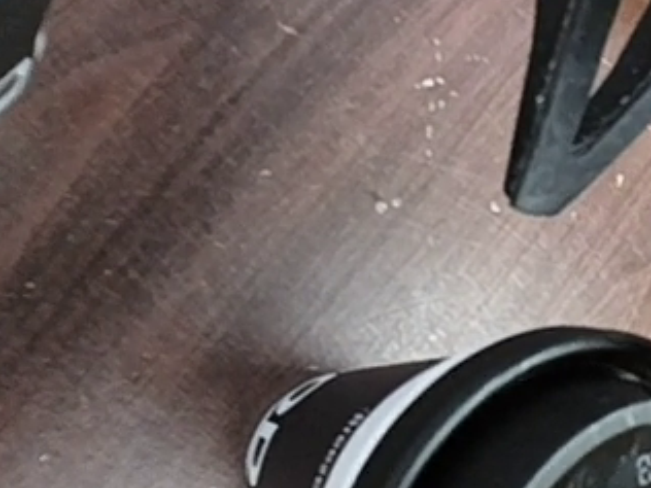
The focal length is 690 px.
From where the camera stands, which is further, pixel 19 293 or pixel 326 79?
pixel 326 79

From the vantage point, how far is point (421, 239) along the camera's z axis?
0.23 m

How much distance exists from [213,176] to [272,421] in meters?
0.07

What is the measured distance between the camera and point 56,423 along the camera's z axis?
0.18m

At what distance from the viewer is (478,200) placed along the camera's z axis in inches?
9.37

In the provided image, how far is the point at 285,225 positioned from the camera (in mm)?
213

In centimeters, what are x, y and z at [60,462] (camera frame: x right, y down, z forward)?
(-7.7, 6.1, 18.2)

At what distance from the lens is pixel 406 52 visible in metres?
0.23

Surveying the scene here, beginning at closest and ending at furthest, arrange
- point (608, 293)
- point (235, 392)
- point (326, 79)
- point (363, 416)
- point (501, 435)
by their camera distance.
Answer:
point (501, 435) < point (363, 416) < point (235, 392) < point (326, 79) < point (608, 293)

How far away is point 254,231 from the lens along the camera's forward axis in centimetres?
21.0

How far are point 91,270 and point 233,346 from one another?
47 mm

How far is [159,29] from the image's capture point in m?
0.21

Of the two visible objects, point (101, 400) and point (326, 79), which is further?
point (326, 79)

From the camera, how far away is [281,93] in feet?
0.71

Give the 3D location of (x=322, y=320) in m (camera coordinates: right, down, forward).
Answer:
(-0.001, 0.023, 0.214)

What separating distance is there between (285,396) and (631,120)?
0.12 m

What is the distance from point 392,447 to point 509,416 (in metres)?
0.02

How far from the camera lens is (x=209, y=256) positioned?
204 mm

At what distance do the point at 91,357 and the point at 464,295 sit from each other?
0.402 ft

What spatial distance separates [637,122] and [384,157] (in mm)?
106

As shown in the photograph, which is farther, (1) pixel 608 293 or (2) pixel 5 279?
(1) pixel 608 293

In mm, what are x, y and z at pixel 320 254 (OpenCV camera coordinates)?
(-2, 3, 216)

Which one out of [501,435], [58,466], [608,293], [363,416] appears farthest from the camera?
[608,293]
